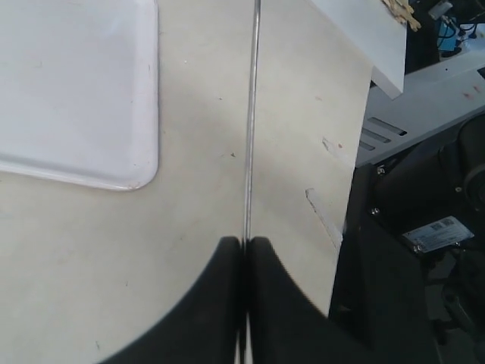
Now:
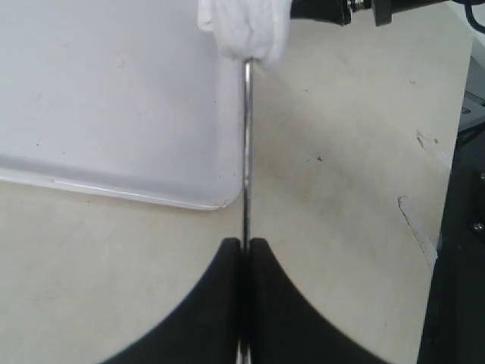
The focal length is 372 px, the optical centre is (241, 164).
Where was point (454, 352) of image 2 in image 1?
[361, 321]
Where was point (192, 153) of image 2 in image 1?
[108, 143]
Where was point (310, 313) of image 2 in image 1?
on the gripper
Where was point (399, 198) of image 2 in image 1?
[307, 190]
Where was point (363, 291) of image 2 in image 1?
hidden
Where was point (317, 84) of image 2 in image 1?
[230, 93]
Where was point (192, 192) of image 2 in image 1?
[107, 175]
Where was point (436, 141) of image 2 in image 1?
[340, 146]
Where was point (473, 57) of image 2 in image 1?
[373, 81]
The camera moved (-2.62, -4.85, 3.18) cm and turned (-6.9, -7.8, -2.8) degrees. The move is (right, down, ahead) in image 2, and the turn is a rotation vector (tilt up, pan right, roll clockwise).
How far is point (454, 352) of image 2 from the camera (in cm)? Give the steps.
Same point in image 1: (361, 321)
Lens distortion: small
Corrected for the turn = (361, 321) rotated by (6.9, 7.8, 2.8) degrees = (406, 284)
Disparity in y = 284 − 352 = -68 px
Pixels from centre = 284 − 164 = 120 px
Depth = (focal length × move down − pixels from centre × move ahead) / disparity = (372 × (-4.85) − 120 × 3.18) / (-68) = (-1804.2 − 381.6) / (-68) = -2185.8 / (-68) = 32.1 cm
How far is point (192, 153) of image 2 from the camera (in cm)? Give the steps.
Same point in image 1: (108, 143)
Lens distortion: small
Corrected for the turn = (108, 143) rotated by (6.9, 7.8, 2.8) degrees = (164, 94)
Disparity in y = 94 − 153 = -59 px
Pixels from centre = 94 − 164 = -70 px
Depth = (focal length × move down − pixels from centre × move ahead) / disparity = (372 × (-4.85) − (-70) × 3.18) / (-59) = (-1804.2 − (-222.6)) / (-59) = -1581.6 / (-59) = 26.8 cm
